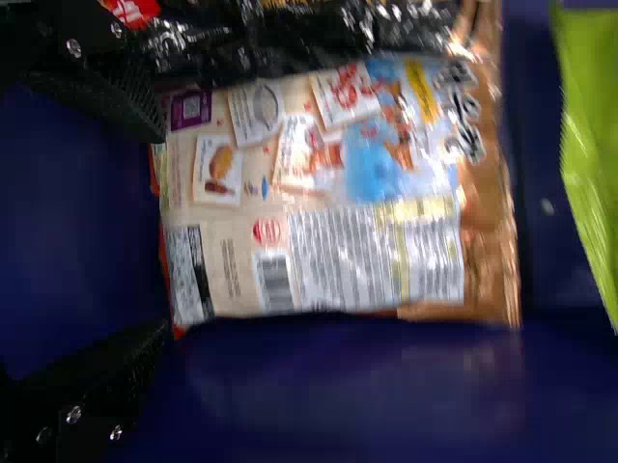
I'd like to know how much farther the surface at (x=199, y=77) is than the surface at (x=567, y=399) from where the camera is. I need it in centimetres.
5.9

Guess how far the green bag at (x=591, y=145) is from the lens. I need it in centimetres.
17.8

Could you check if the surface at (x=217, y=92) is closer to the camera than 13 cm? True or false?
false

Estimate how far the surface at (x=405, y=122) lies from the surface at (x=254, y=310) in the physical scene. I need it in centimetres.
13.3

In this picture, how far from the camera is the surface at (x=405, y=122)? I need it in centimetres.
19.6

Tell me the distance from the viewpoint to the surface at (x=530, y=66). I need it in centimetres.
21.1

distance camera the surface at (x=254, y=310)
I need it in centimetres.
22.0

Next, the distance between the green bag at (x=591, y=145) and the surface at (x=530, y=66). I need it in centimetres.
6.2

